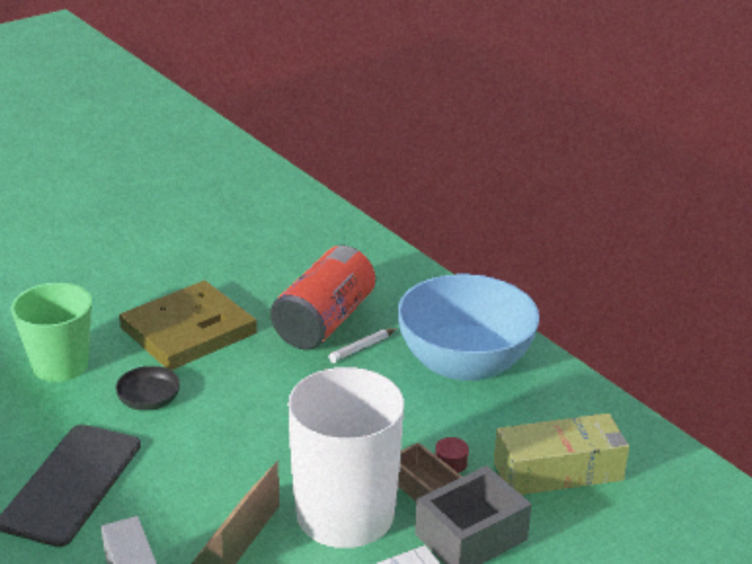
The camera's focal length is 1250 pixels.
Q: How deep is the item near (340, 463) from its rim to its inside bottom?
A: approximately 4.6 inches
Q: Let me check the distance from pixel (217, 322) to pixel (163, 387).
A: approximately 4.2 inches
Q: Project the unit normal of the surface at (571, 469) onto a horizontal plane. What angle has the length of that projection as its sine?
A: approximately 90 deg
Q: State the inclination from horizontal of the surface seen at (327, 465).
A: approximately 89 deg
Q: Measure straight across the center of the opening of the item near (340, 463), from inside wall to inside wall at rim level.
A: approximately 3.7 inches
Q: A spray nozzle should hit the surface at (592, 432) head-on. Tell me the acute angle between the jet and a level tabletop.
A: approximately 90 deg
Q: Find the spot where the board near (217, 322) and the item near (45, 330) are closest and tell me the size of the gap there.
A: approximately 2.0 inches
